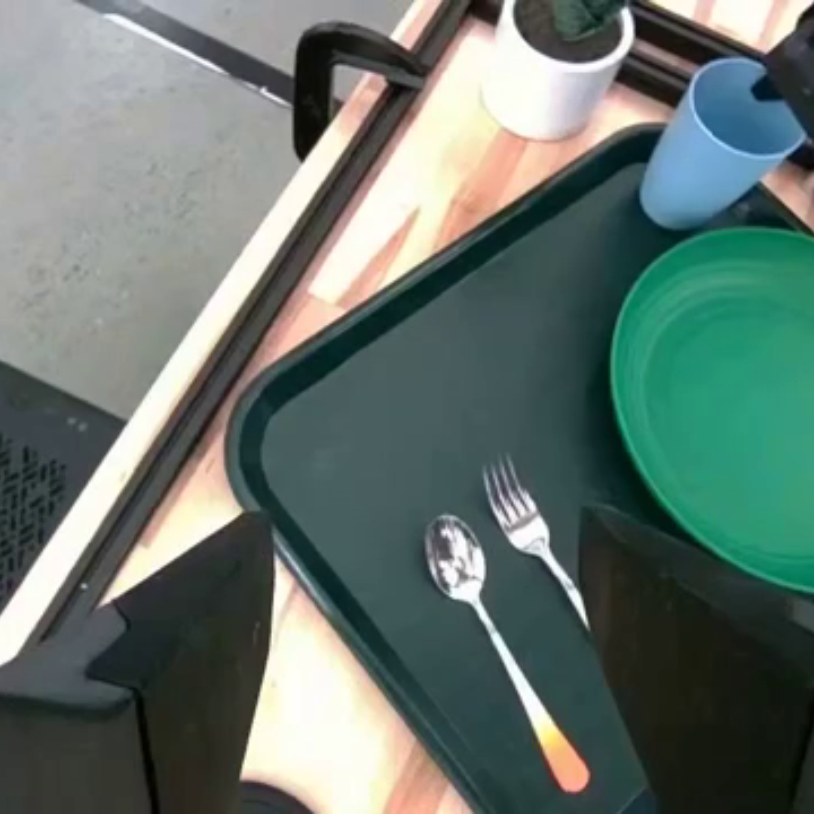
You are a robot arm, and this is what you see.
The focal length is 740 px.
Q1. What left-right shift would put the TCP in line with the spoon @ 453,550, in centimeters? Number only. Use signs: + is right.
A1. +4.6

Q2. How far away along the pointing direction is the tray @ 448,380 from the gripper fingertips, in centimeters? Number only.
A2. 37.2

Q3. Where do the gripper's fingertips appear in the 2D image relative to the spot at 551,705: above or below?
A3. above

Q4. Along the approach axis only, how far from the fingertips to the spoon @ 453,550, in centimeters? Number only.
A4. 28.5

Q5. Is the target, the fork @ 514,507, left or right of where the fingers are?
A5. right

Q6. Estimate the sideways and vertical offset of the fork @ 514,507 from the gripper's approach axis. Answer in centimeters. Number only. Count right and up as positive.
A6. +8.8, -15.8

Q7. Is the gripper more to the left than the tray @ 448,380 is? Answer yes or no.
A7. yes

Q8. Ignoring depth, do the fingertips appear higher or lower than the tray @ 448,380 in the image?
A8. lower

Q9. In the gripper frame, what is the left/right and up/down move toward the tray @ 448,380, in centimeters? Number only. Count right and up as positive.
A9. +4.9, -9.1

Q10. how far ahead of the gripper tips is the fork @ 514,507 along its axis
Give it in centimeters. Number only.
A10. 32.0

